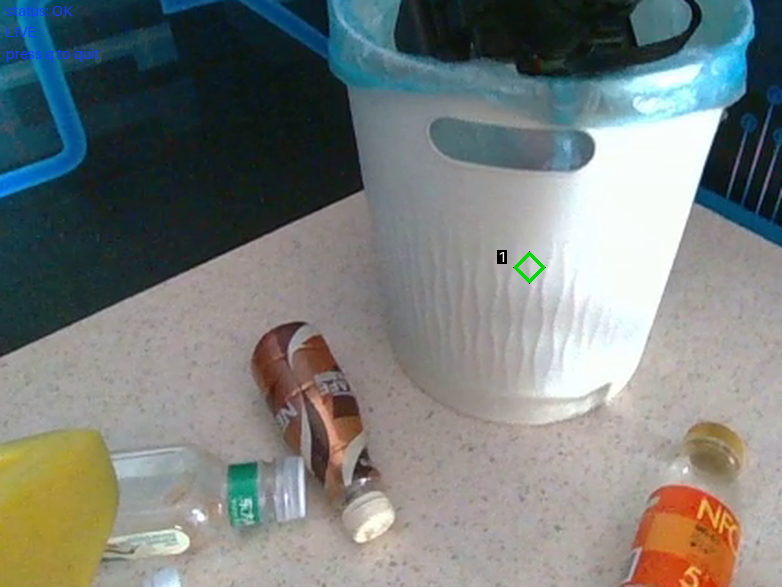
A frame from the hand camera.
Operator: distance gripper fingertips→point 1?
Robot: 37.3 centimetres
